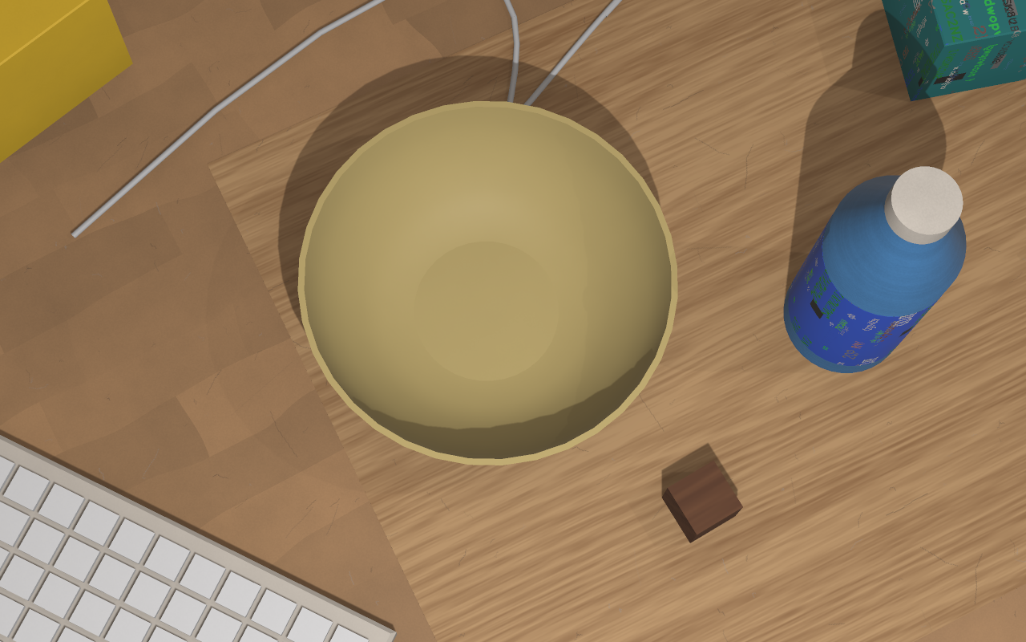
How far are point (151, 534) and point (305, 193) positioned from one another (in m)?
0.19

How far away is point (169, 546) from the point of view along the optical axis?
2.962 ft

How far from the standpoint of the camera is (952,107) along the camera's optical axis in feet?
3.26

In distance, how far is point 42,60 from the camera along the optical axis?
0.91 m

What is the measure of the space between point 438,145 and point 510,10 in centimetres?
10.1

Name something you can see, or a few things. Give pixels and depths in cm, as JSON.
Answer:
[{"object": "bottle", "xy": [876, 269], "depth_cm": 82.3}, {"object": "cube", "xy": [701, 501], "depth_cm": 90.6}]

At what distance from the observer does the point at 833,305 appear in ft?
2.86

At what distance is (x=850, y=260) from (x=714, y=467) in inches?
5.32

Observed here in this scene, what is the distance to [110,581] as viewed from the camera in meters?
0.90

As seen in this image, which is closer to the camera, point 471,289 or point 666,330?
point 666,330

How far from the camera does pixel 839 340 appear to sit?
0.90 metres

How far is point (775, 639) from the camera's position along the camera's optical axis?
91.6cm

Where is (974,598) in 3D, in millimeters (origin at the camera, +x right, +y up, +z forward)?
(224, -134, 925)

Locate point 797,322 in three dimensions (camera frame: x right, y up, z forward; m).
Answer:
(0.139, -0.001, 0.931)

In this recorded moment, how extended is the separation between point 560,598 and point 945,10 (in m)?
0.34

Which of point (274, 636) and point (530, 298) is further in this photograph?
point (530, 298)

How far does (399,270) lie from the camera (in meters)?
0.95
